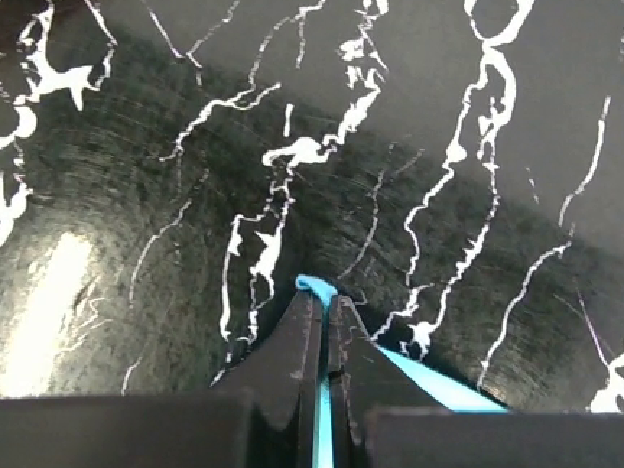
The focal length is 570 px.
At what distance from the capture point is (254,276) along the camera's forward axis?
20.0 cm

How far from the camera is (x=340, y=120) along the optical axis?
202 millimetres

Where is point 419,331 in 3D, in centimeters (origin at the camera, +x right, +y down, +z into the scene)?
(4.1, 3.7, 21.0)

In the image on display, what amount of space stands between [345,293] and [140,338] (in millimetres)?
74

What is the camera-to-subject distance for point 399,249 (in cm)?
20.7

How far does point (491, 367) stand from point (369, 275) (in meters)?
0.06

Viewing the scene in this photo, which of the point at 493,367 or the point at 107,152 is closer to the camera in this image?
the point at 107,152

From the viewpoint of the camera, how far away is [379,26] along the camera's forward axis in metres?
0.20

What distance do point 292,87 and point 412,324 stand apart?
0.318ft

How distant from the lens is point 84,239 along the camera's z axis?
0.19 meters

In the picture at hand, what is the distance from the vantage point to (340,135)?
20.2cm

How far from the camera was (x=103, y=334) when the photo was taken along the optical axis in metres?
0.19

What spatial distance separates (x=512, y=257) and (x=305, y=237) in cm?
8.1

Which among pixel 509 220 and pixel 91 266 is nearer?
pixel 91 266

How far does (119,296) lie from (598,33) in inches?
8.05

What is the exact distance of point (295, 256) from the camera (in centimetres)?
20.2

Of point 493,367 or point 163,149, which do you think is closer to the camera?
point 163,149

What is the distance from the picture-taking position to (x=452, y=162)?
20.9 cm

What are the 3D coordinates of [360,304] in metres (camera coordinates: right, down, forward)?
(0.018, 0.026, 0.207)

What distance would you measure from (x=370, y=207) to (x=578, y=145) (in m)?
0.09

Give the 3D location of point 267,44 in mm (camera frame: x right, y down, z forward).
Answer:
(-15, -66, 197)
